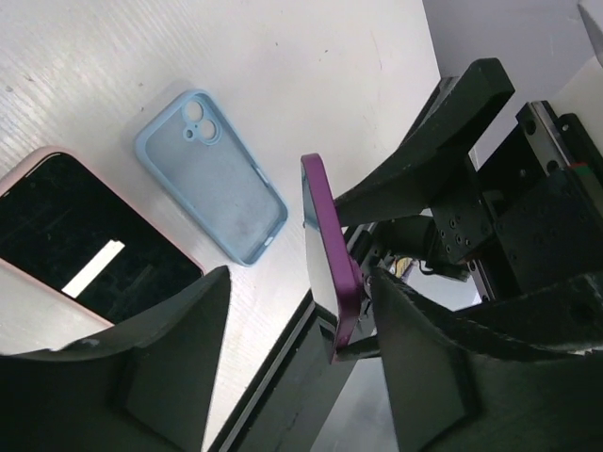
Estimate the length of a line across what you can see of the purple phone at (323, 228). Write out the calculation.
True size ~ 7.8 cm
Endpoints: (305, 155), (350, 336)
Size in the image = sqrt((350 - 305)**2 + (336 - 155)**2) = 187 px
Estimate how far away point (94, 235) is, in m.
0.240
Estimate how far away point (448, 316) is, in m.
0.094
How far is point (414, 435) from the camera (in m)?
0.084
